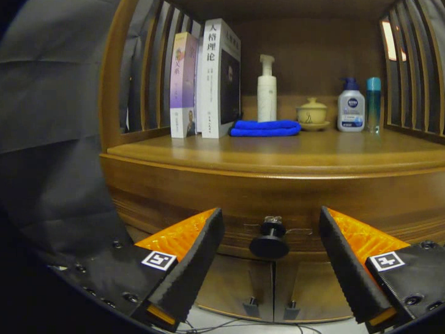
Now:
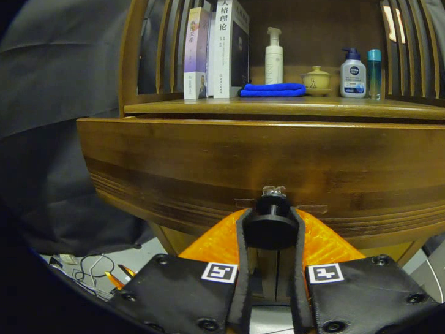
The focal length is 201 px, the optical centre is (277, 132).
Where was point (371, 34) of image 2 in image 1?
[370, 57]
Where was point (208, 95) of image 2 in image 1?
[197, 132]
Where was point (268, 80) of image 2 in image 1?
[261, 115]
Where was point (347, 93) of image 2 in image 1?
[345, 127]
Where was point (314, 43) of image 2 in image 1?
[310, 70]
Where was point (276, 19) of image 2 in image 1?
[269, 42]
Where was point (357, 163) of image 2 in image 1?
hidden
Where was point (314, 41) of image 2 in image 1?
[310, 67]
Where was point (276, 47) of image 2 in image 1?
[269, 77]
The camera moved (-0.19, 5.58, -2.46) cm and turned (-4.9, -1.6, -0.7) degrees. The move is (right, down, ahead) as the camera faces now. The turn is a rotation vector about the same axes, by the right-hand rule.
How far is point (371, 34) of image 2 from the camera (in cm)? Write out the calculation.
In image 1: (370, 57)
Lens distortion: too large to triangulate
Depth: about 48.0 cm
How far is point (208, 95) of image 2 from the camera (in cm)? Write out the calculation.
In image 1: (197, 132)
Lens distortion: too large to triangulate
Depth: about 42.9 cm
